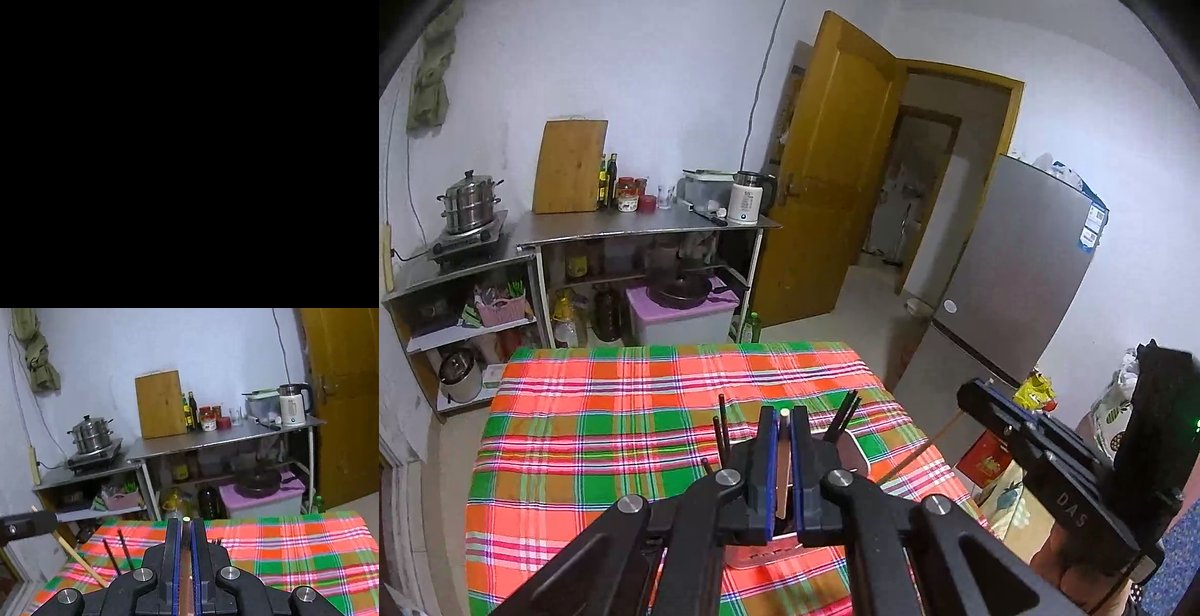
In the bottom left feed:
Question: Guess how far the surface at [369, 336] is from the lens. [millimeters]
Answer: 1214 millimeters

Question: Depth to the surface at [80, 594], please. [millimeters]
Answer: 65 millimeters

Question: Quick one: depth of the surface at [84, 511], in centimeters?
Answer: 144.1 centimeters

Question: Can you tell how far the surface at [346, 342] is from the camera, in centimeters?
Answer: 123.2 centimeters

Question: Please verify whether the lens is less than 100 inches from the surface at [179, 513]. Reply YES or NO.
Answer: YES

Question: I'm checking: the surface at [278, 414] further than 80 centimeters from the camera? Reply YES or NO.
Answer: YES

